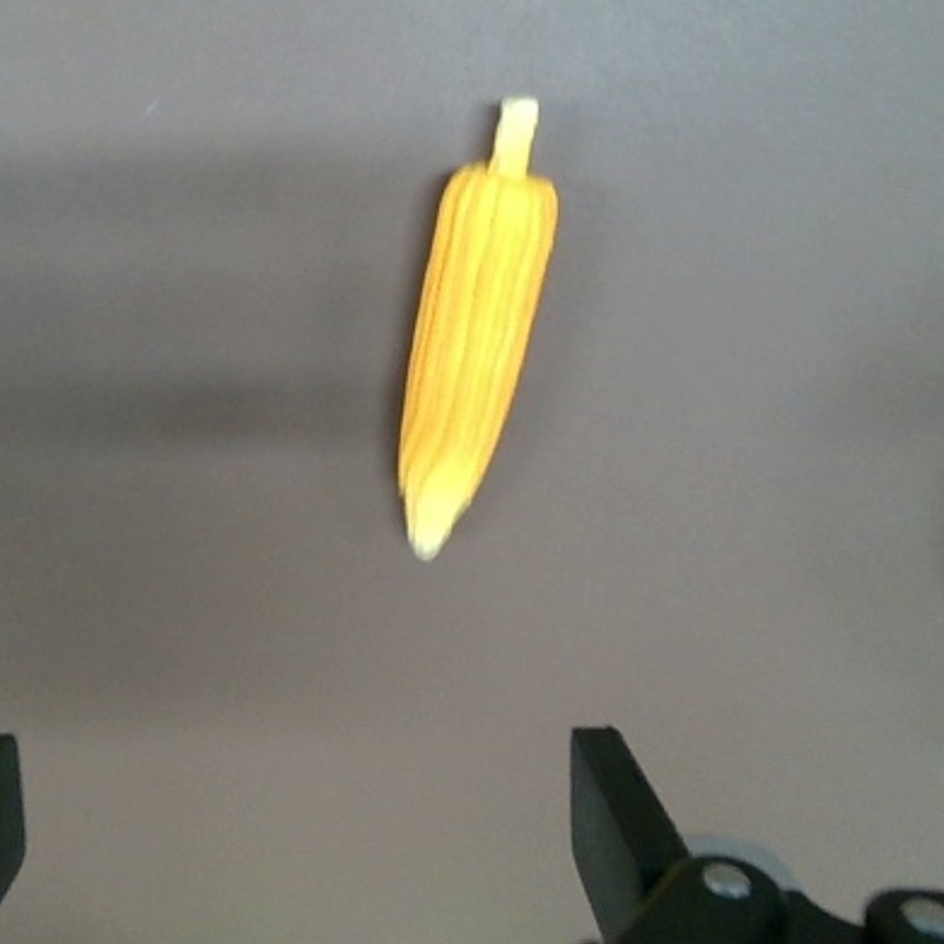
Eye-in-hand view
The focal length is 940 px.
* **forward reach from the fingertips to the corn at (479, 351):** 9 inches.
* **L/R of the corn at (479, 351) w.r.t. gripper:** Right.
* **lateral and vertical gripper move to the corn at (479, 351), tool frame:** Right by 2 inches and up by 2 inches.
